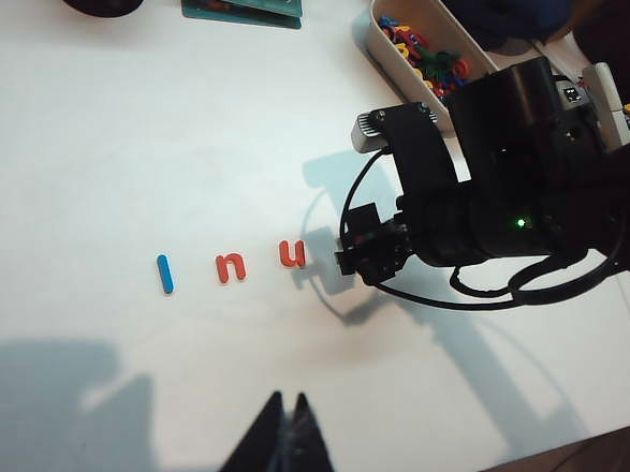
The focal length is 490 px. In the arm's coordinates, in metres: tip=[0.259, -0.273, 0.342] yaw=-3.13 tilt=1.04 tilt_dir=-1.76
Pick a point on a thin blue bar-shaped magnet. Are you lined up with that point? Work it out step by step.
Thin blue bar-shaped magnet: at (162, 263)
Where the gripper would land, going straight down: (174, 458)
Error right in the image: about -0.035 m
Error up in the image: about 0.140 m
Image right, in the arm's axes = (cos(yaw), sin(yaw)) = (cos(-3.13), sin(-3.13)) = (-1.000, -0.012)
Image up, in the arm's axes = (-sin(yaw), cos(yaw)) = (0.012, -1.000)
Move = error right * image right + error up * image up = -0.035 * (-1.000, -0.012) + 0.140 * (0.012, -1.000) = (0.037, -0.140) m
New position = tip + move = (0.259, -0.273) + (0.037, -0.140) = (0.296, -0.413) m
Length of the move = sqrt(0.037^2 + (-0.140)^2) = 0.145 m
Lined up (within 0.02 m)? 0.145 >= 0.02, so no
